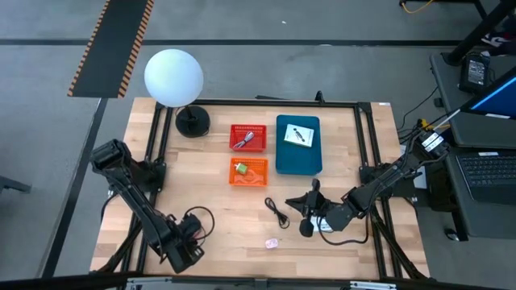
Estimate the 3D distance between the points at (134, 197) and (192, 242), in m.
0.28
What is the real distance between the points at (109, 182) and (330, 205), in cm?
62.4
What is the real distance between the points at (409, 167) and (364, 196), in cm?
15.3
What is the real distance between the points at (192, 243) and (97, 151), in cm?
40.5
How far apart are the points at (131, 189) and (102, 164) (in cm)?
10.7
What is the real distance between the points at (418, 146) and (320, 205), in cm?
32.0
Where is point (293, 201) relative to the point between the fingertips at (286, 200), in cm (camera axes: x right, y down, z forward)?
2.3, 0.0, -1.1
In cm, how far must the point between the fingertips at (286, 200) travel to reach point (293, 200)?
2.8
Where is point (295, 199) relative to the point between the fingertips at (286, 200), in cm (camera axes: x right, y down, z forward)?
2.8, -0.9, -1.6
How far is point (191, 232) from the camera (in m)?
0.81
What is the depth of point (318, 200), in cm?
77.3
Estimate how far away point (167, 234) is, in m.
0.68
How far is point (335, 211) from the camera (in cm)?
71.7
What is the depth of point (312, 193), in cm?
78.4
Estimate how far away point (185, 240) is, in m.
0.81
